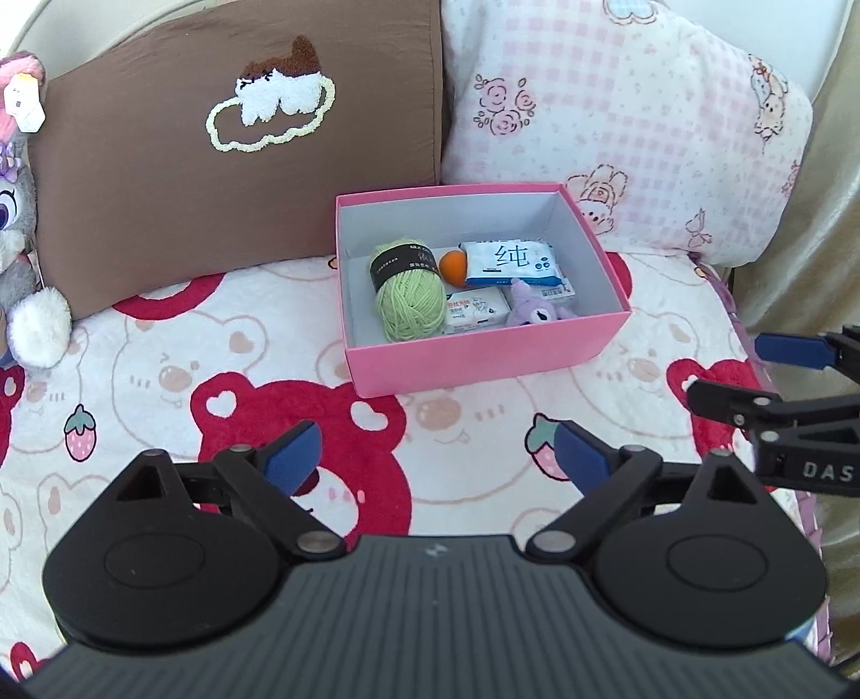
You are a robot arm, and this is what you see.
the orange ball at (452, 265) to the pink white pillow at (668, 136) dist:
353 mm.
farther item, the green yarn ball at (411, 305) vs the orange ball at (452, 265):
The orange ball.
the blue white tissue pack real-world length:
108 mm.
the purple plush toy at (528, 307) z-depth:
437 mm.
